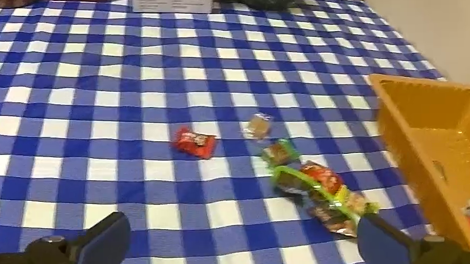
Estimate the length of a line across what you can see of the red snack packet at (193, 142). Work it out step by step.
Physical span ≈ 4.1 cm
Endpoints: (175, 137), (213, 148)
Span in the image = √((213 - 175)² + (148 - 137)²) = 40 px
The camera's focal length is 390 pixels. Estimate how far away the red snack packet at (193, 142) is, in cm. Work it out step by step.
Depth = focal length × physical span / span in the image = 390 × 4.1 / 40 = 40.0 cm
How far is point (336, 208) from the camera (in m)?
0.343
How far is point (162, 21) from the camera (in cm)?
61.5
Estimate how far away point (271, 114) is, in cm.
48.0
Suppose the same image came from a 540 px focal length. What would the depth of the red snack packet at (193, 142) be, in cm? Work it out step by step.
Depth = focal length × physical span / span in the image = 540 × 4.1 / 40 = 55.4 cm
